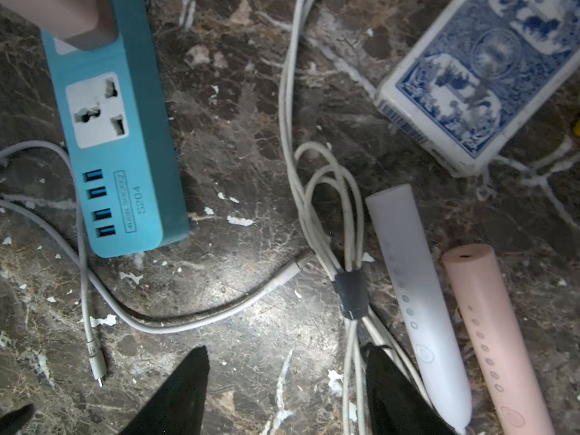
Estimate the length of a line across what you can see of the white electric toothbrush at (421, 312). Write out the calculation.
Physical size ≈ 2.4 cm
Edge pixels: (403, 319), (445, 305)
Size in pixels = √((445 − 403)² + (319 − 305)²) = 44 px
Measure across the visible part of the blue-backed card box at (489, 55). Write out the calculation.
Physical size ≈ 6.6 cm
Edge pixels: (439, 14), (546, 101)
Size in pixels = √((546 − 439)² + (101 − 14)²) = 138 px
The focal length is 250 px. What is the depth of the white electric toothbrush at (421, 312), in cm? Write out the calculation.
Distance from the camera = focal length × physical size / size in pixels = 250 × 2.4 / 44 = 13.6 cm
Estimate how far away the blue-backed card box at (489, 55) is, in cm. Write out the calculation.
Distance from the camera = focal length × physical size / size in pixels = 250 × 6.6 / 138 = 12.0 cm
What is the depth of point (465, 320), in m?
0.145
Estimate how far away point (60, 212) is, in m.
0.188
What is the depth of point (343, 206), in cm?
15.3
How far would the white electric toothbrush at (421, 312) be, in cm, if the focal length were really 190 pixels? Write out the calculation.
Distance from the camera = focal length × physical size / size in pixels = 190 × 2.4 / 44 = 10.4 cm
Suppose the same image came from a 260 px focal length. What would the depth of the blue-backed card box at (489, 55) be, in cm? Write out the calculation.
Distance from the camera = focal length × physical size / size in pixels = 260 × 6.6 / 138 = 12.4 cm
